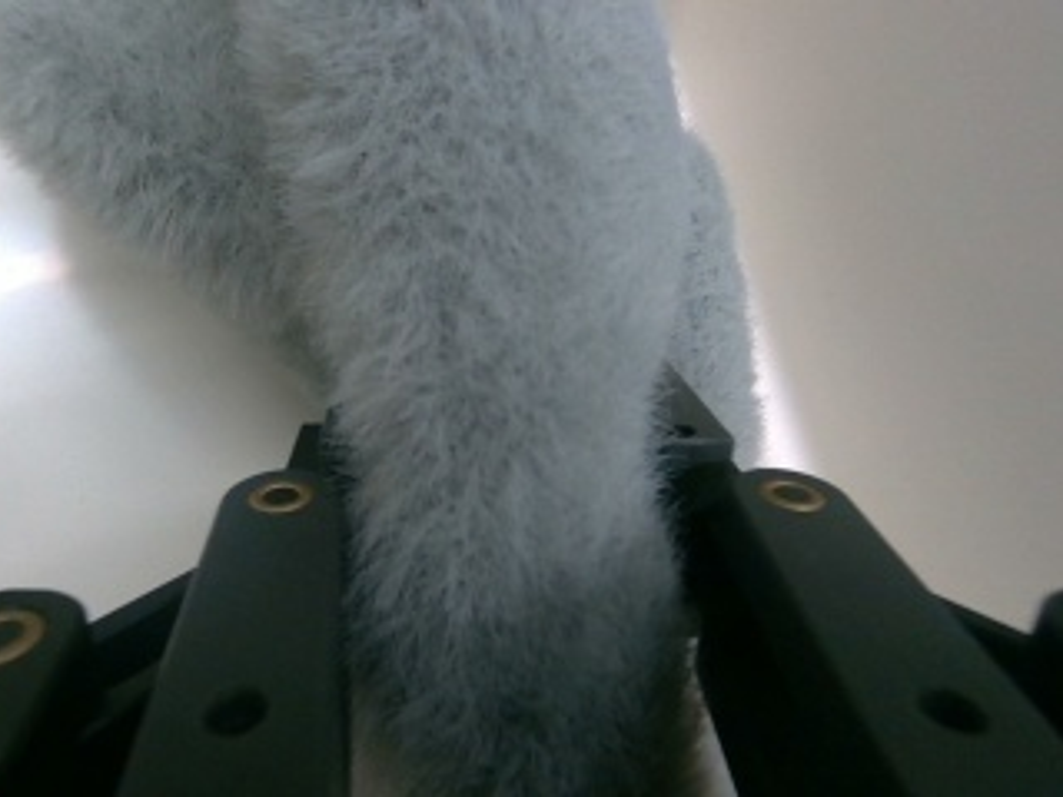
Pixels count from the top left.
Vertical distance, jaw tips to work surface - 0.052 meters.
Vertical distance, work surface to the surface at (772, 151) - 0.000 meters.
